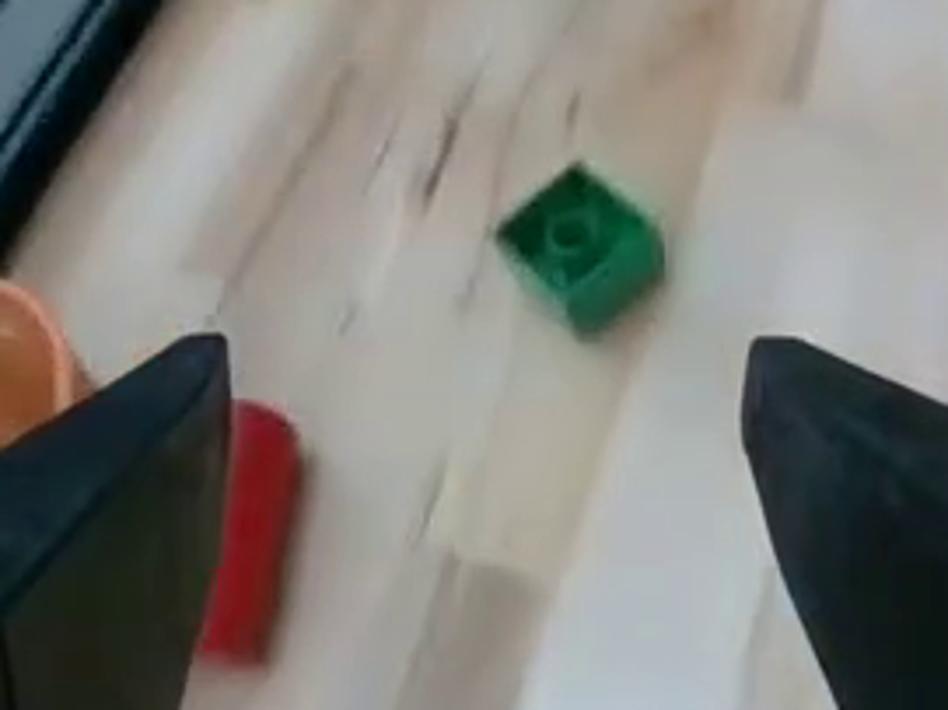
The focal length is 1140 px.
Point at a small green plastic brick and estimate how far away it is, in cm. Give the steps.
Location: (582, 243)
Endpoints: (533, 199), (634, 300)
Size in the image = sqrt((634 - 533)^2 + (300 - 199)^2) = 143 px
Real size: about 3.8 cm
Distance from the camera = focal length * real size / size in the image = 1140 * 3.8 / 143 = 30.3 cm
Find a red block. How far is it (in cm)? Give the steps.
Location: (264, 438)
Endpoints: (235, 663), (271, 410)
Size in the image = sqrt((271 - 235)^2 + (663 - 410)^2) = 256 px
Real size: about 6.2 cm
Distance from the camera = focal length * real size / size in the image = 1140 * 6.2 / 256 = 27.6 cm
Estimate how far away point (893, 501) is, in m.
0.080
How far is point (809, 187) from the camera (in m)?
0.305
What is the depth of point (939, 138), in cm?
30.0
